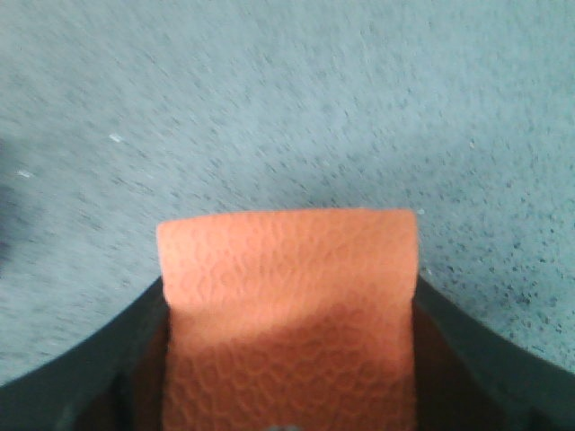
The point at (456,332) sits 8.3 cm from the camera.
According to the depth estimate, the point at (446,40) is 27.2 cm from the camera.
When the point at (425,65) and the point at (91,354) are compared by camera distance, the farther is the point at (425,65).
